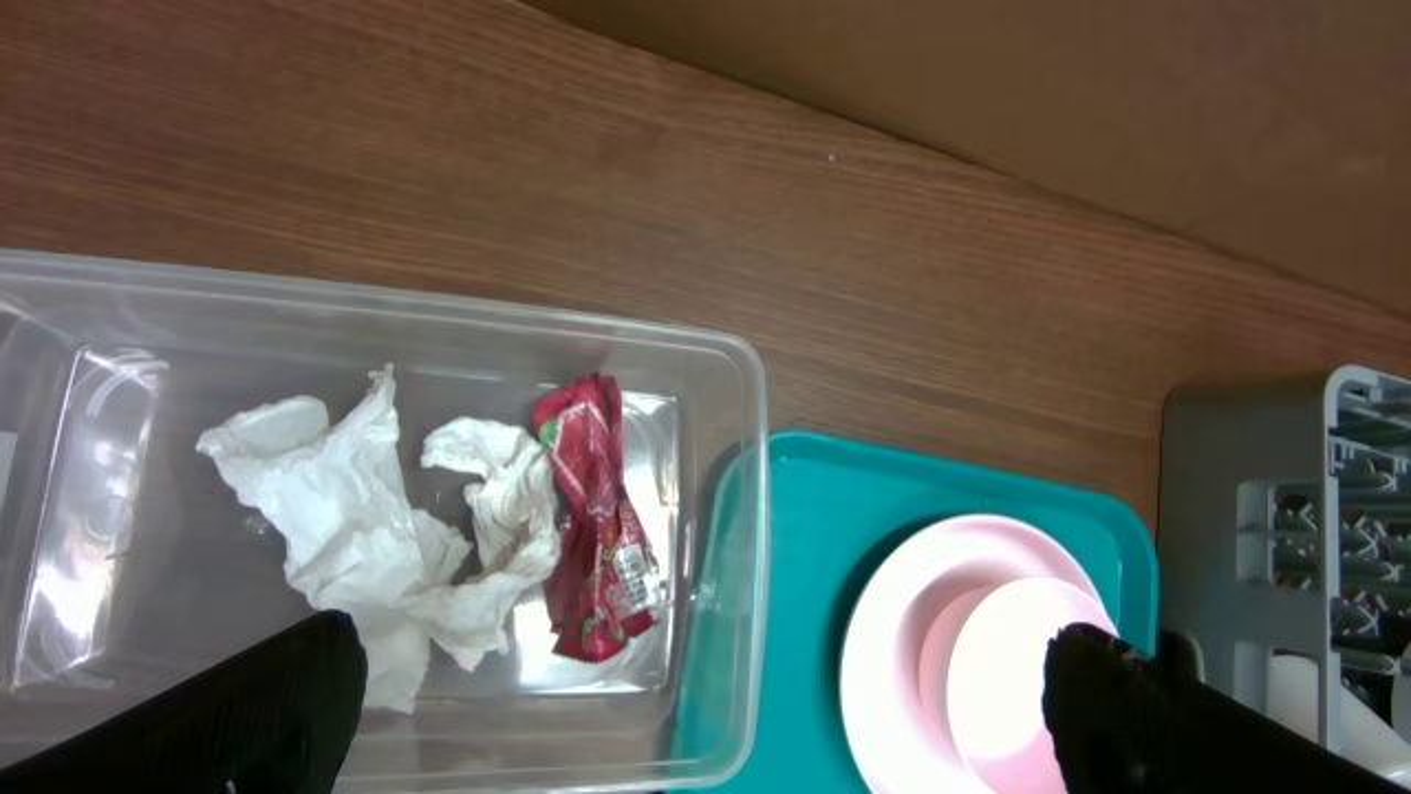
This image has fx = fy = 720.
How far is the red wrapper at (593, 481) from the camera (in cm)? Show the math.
True size ≈ 13.3 cm
Edge pixels: (586, 378), (607, 657)
Apparent size = sqrt((607 - 586)^2 + (657 - 378)^2) = 280 px
Depth = focal length * true size / apparent size = 720 * 13.3 / 280 = 34.2 cm
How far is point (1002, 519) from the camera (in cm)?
42.9
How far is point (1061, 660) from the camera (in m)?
0.092
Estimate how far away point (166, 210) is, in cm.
35.4
